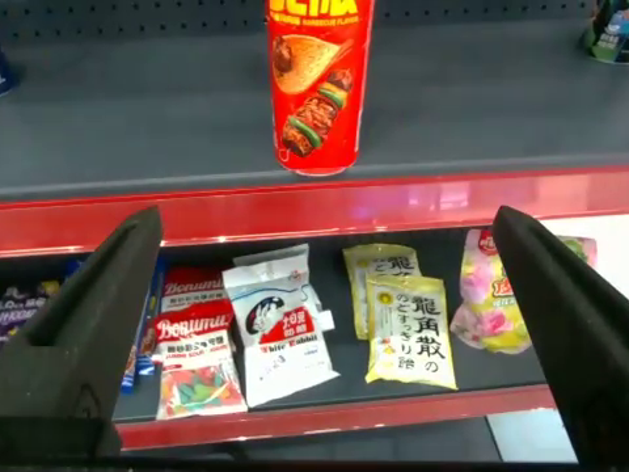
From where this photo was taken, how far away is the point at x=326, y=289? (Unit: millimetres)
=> Approx. 767 mm.
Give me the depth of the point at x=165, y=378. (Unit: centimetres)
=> Approx. 62.9 cm.
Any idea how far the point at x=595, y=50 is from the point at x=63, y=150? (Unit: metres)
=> Approx. 0.538 m.
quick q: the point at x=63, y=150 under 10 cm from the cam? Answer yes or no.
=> No.
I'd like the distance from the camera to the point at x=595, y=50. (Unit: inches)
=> Approx. 18.8 in.
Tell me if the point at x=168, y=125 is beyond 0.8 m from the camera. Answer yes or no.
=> No.
